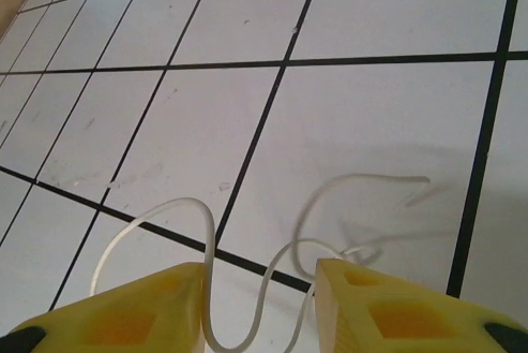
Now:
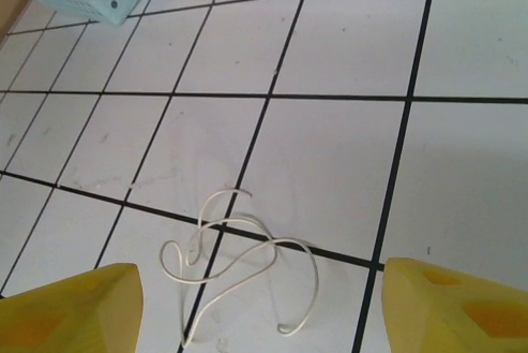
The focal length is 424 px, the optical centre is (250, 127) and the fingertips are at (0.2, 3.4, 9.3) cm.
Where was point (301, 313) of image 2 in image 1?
out of view
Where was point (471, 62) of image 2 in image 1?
out of view
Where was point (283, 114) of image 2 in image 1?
[303, 86]
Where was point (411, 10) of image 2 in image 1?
out of view
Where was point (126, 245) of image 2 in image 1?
[97, 260]
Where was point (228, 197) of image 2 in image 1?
[224, 203]
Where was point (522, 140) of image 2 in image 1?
out of view
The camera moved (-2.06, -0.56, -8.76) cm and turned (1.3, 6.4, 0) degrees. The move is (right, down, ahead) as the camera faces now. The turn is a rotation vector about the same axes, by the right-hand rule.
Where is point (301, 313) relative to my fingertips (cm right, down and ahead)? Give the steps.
Match in image 1: out of view, so can't triangulate
Depth ≈ 22.3 cm
Right of the camera = (x − centre x) × depth ÷ focal length = (301 − 250) × 22.3 ÷ 424 = 2.7 cm
Down from the camera = (y − centre y) × depth ÷ focal length = (313 − 127) × 22.3 ÷ 424 = 9.8 cm
From the fingertips = (right, down, depth) − fingertips = (2.7, 9.8, 22.3) − (0.2, 3.4, 9.3) = (2.5, 6.4, 13.0) cm
If I closed now, would that point be between the fingertips? no
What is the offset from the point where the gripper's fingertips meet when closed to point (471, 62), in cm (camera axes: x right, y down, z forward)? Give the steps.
Match in image 1: out of view, so can't triangulate
Depth ≈ 24.3 cm
Right of the camera ≈ 12.8 cm
Down from the camera ≈ -3.8 cm
From the fingertips = (right, down, depth) − fingertips = (12.8, -3.8, 24.3) − (0.2, 3.4, 9.3) = (12.6, -7.2, 15.0) cm
If I closed now, would that point be between the fingertips? no
